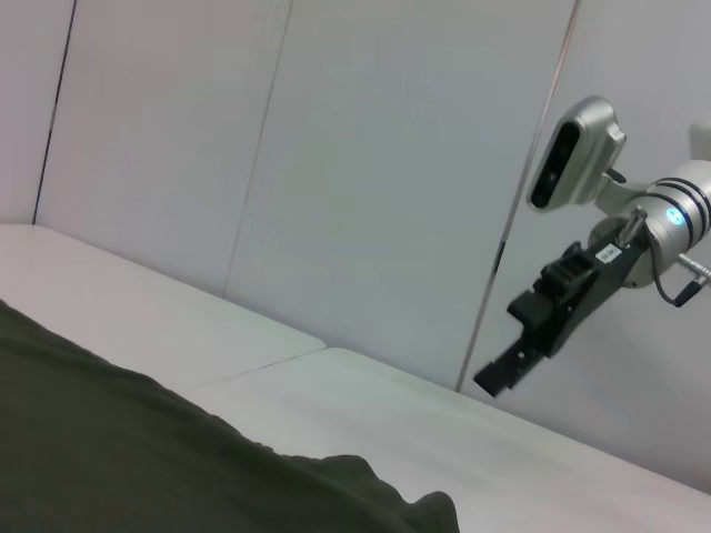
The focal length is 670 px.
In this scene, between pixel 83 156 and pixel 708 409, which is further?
pixel 83 156

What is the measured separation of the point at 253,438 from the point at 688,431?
1.568 feet

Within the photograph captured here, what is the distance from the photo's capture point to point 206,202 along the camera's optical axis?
3.181ft

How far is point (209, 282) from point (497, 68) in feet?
1.604

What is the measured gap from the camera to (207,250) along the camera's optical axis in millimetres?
977

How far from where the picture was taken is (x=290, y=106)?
90.2 cm

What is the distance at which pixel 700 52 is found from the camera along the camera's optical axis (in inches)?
27.92

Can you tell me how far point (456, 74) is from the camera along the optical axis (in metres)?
0.812

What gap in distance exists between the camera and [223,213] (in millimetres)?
960

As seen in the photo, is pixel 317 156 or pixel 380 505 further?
pixel 317 156

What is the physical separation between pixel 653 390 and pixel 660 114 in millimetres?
298

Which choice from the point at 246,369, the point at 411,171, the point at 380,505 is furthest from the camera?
the point at 411,171

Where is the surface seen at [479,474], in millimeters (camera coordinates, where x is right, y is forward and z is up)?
(118, 615, -185)

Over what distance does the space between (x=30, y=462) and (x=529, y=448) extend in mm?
483

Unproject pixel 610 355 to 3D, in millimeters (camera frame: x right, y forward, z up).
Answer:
(293, 763, -96)

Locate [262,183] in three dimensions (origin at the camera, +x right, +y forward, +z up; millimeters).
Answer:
(-117, 930, 120)

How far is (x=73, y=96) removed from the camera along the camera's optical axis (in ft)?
3.427

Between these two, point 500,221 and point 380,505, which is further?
point 500,221

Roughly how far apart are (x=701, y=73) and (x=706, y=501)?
441mm

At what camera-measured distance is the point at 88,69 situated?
1.028 m

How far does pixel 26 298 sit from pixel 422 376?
472mm

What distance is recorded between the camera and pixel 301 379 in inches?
28.83

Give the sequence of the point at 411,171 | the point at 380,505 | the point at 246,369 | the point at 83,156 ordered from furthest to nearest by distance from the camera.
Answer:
the point at 83,156
the point at 411,171
the point at 246,369
the point at 380,505
